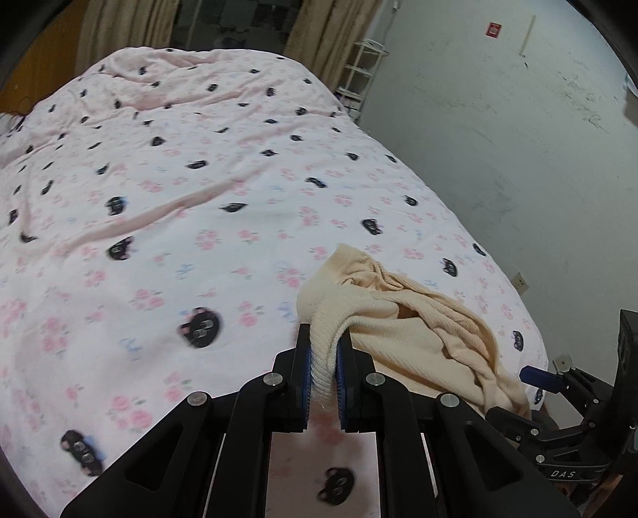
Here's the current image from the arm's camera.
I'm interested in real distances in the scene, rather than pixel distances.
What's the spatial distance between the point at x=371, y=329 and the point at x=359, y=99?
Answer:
It's about 197.2 centimeters.
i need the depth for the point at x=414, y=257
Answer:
It's about 30.6 centimeters away.
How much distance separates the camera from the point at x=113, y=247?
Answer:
Maybe 17.8 centimeters.
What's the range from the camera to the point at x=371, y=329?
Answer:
Approximately 14.3 centimeters.
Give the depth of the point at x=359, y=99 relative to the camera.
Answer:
I'd estimate 154.4 centimeters.
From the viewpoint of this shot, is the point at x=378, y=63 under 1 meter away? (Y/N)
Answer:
N
